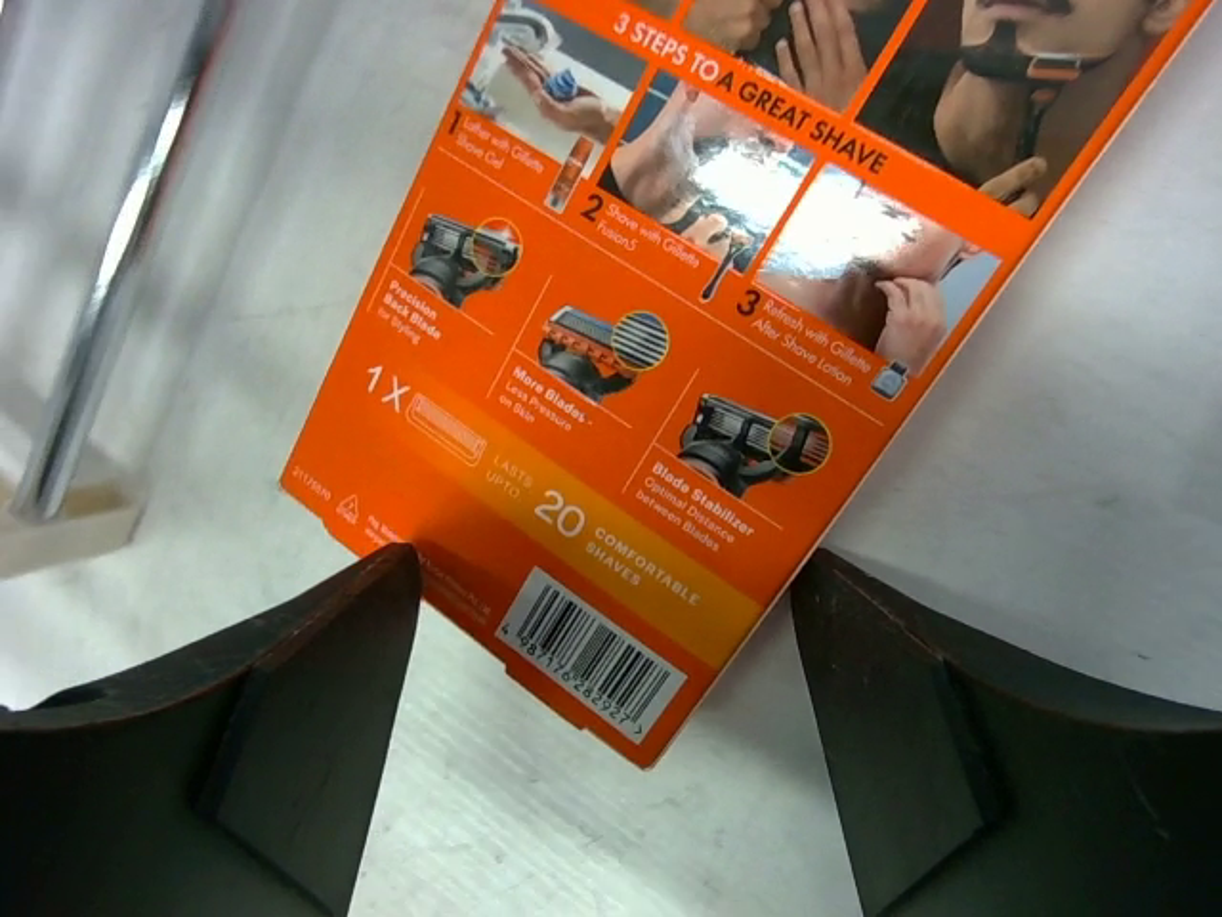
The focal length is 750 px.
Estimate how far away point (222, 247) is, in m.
0.19
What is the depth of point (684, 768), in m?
0.17
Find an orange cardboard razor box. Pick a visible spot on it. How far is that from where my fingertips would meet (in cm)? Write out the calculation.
Where the fingertips would meet: at (592, 550), depth ≈ 14.9 cm
Orange cardboard razor box: at (680, 272), depth ≈ 12.4 cm
Forward = object depth − fingertip depth = 12.4 − 14.9 = -2.5 cm
Right of the fingertips ≈ 1.5 cm
Down from the fingertips ≈ -4.9 cm
Distance = √(forward² + right² + down²) = √((-2.5)² + 1.5² + (-4.9)²) = 5.7 cm
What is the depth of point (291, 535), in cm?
19.5
